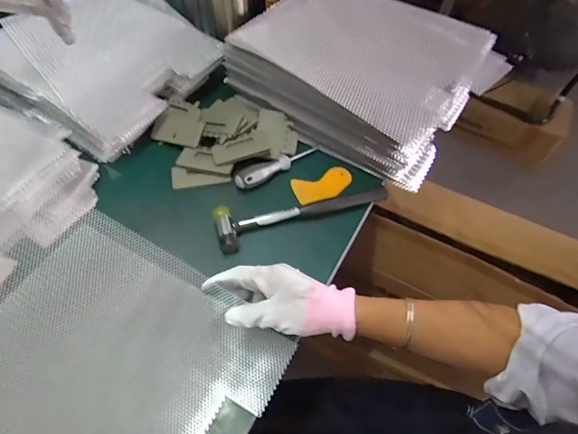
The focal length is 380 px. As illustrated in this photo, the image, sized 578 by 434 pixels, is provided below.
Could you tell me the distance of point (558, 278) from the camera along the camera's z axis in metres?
0.69

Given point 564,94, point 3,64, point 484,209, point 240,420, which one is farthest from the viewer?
point 564,94

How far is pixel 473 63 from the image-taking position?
64.2 centimetres

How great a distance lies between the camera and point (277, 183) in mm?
594

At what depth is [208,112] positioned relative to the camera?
0.62 meters

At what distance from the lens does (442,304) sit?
394mm

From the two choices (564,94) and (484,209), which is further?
(564,94)

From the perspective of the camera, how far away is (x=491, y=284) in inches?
23.50

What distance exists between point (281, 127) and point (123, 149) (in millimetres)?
245

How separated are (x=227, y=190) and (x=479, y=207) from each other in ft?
1.65

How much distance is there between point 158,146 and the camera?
2.012 ft

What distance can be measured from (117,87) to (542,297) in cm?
70.6

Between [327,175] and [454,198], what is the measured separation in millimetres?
325

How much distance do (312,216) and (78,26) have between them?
509mm

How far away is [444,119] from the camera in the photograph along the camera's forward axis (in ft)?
2.11

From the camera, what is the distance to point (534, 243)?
0.72m

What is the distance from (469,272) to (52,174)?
2.010 feet

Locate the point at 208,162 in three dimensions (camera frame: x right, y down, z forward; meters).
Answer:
(-0.121, -0.082, 0.573)

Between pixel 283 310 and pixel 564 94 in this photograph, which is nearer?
pixel 283 310

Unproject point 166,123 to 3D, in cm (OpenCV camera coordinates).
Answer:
(-19.6, -14.9, 61.6)

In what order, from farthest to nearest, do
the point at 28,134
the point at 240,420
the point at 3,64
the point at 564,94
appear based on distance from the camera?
1. the point at 564,94
2. the point at 3,64
3. the point at 28,134
4. the point at 240,420

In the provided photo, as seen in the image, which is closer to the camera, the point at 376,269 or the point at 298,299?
the point at 298,299

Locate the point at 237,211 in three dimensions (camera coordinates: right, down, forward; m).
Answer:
(-0.078, -0.008, 0.582)
